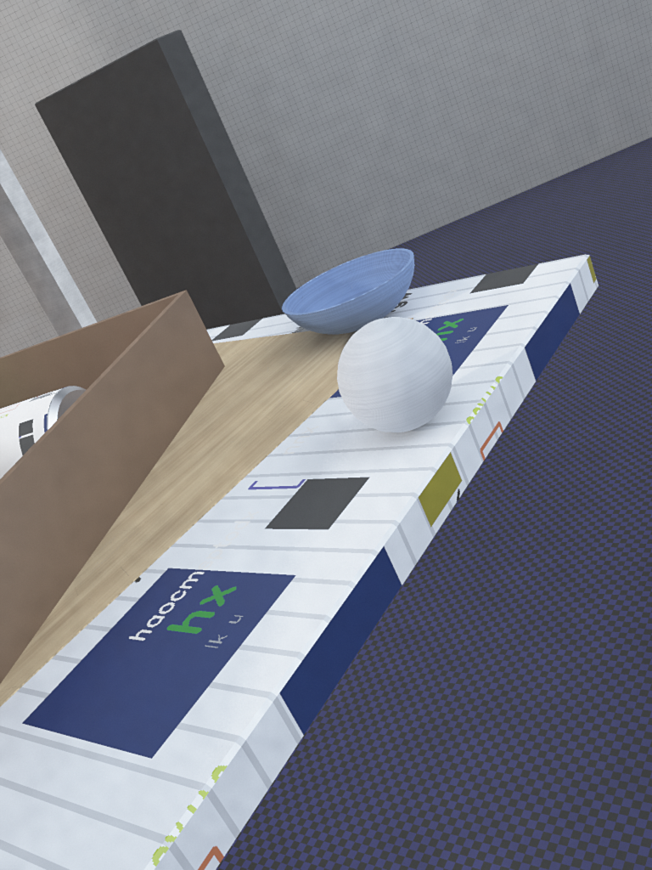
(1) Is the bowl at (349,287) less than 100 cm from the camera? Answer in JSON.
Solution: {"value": true}
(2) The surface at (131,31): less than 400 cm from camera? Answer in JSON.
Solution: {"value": true}
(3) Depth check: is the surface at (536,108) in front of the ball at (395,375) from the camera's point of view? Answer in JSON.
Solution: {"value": false}
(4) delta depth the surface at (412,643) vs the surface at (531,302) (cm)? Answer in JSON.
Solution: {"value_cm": 71.7}
